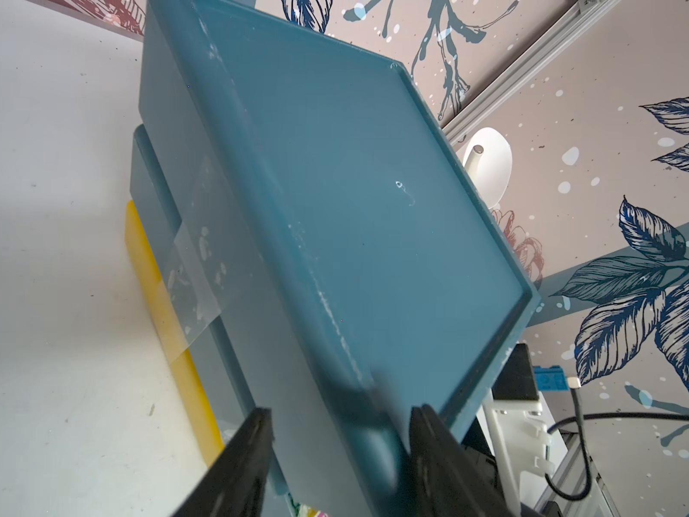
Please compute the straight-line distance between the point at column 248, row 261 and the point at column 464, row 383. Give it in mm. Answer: ~105 mm.
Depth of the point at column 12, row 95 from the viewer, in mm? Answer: ~265 mm.
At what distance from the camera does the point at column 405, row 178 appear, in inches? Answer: ~6.7 in.
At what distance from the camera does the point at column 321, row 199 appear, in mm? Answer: ~122 mm.
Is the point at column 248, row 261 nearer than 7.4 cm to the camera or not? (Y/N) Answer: N.
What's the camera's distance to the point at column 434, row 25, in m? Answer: ~0.567 m.
